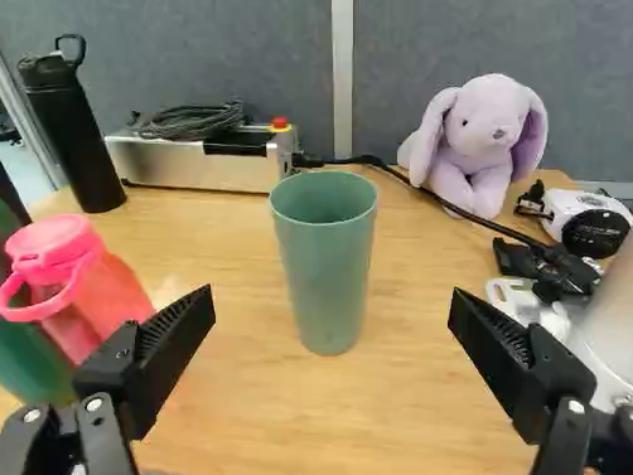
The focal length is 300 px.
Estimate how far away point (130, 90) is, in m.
0.68
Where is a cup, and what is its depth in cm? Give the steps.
Position in the image: (323, 209)
Edge pixels: (322, 171), (322, 354)
Apparent span = 354 - 171 = 183 px
Physical span ≈ 17.1 cm
Distance from the camera = focal length * physical span / apparent span = 300 * 17.1 / 183 = 28.0 cm
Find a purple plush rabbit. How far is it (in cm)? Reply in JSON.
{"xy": [479, 137], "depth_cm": 41.4}
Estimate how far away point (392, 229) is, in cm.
46.2
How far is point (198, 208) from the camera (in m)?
0.52
